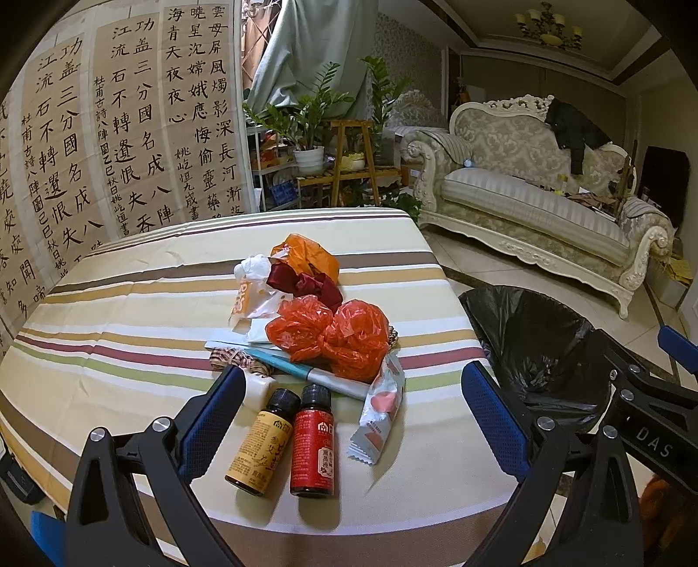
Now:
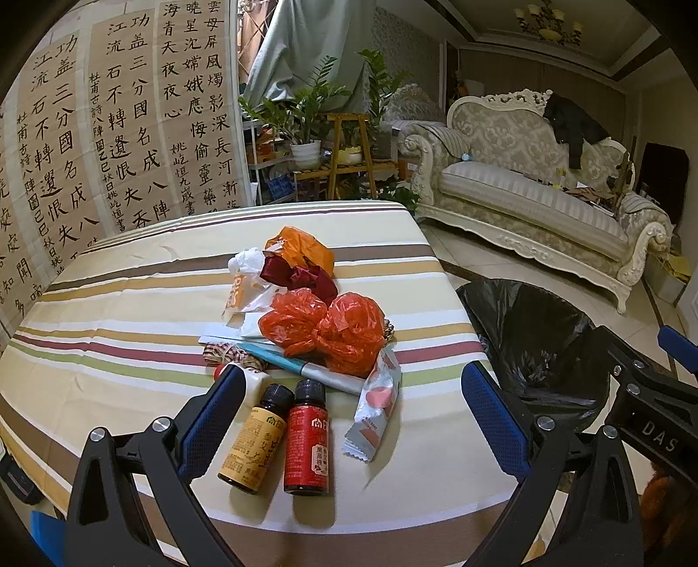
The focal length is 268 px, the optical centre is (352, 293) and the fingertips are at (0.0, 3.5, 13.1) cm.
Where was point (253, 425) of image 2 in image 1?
[259, 429]
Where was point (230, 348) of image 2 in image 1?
[237, 353]
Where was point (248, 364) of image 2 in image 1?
[254, 369]
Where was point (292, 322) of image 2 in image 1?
[298, 328]
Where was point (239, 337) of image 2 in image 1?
[245, 342]
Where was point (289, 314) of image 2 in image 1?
[296, 320]
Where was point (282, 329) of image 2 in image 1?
[289, 336]
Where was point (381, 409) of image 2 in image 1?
[385, 414]
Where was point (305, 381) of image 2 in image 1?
[311, 386]
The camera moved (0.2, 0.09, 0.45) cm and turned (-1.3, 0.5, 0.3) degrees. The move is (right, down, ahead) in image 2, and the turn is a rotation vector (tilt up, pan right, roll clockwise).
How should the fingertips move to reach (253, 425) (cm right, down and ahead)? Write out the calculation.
Same point in image 1: (259, 429)
Lens distortion: too large to triangulate
Depth ≈ 12.9 cm
Right of the camera ≈ -5.5 cm
Down from the camera ≈ 7.4 cm
Offset = (right, down, depth) − fingertips = (-5.5, 7.4, 12.9) − (0.0, 3.5, 13.1) = (-5.5, 3.9, -0.2) cm
Is that point where the fingertips would close? no
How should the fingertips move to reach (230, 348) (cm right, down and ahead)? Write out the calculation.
Same point in image 1: (237, 353)
Lens distortion: small
Corrected for the turn = (237, 353) rotated by (1.3, -0.5, -0.3) degrees = (235, 347)
Parallax in x = 235 − 230 = 5 px, too small to triangulate
Depth ≈ 18.6 cm
Right of the camera ≈ -9.2 cm
Down from the camera ≈ 4.2 cm
Offset = (right, down, depth) − fingertips = (-9.2, 4.2, 18.6) − (0.0, 3.5, 13.1) = (-9.2, 0.7, 5.5) cm
Is that point where the fingertips would close? no
